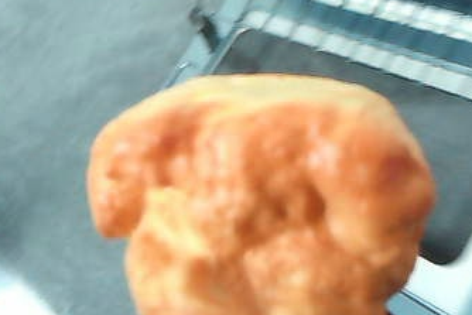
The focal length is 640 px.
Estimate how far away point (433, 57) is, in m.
0.39
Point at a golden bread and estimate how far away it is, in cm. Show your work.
Position in the image: (262, 232)
Edge pixels: (88, 178), (409, 274)
Span in the image = sqrt((409 - 88)^2 + (274 - 178)^2) = 335 px
True span ≈ 4.6 cm
Depth = focal length * true span / span in the image = 640 * 4.6 / 335 = 8.8 cm
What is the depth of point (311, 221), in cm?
8.1
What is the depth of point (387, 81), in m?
0.43
